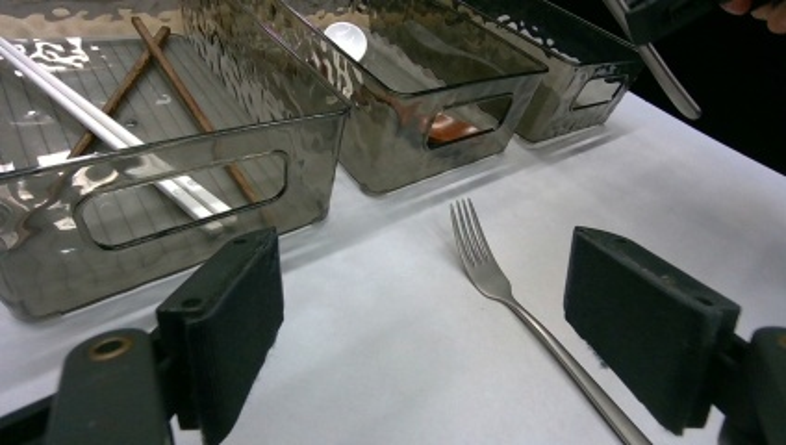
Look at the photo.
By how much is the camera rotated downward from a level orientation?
Around 43 deg.
